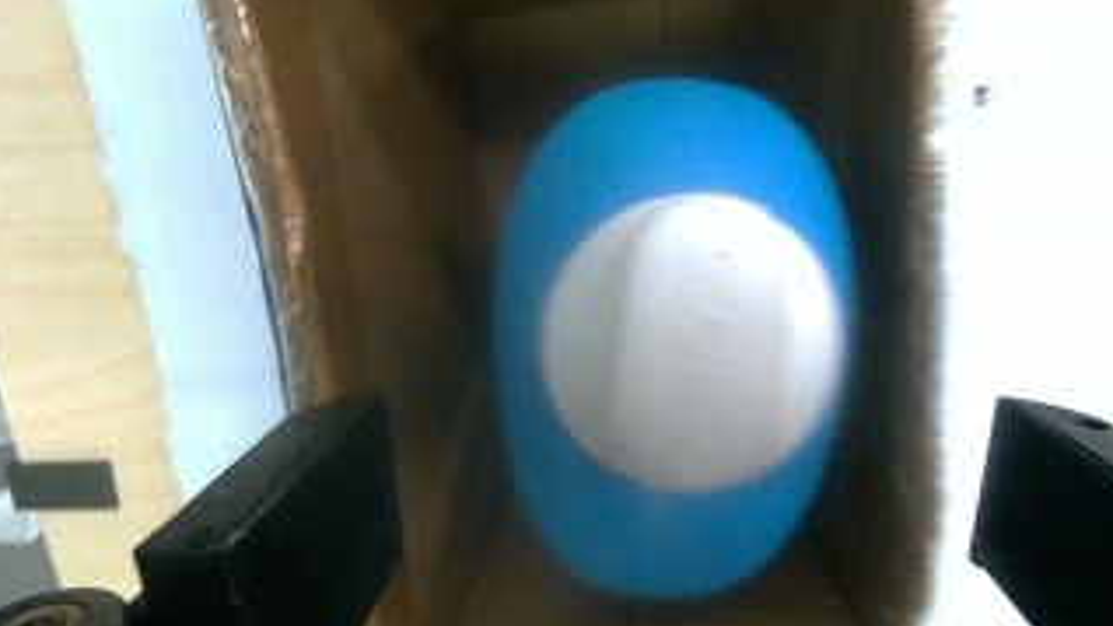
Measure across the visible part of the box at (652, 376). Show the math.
Actual size ≈ 9.2 cm
Edge pixels: (288, 379), (935, 375)
Size in pixels = √((935 - 288)² + (379 - 375)²) = 647 px
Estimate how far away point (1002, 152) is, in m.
0.256
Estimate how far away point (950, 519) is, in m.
0.289
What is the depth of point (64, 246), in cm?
29.5
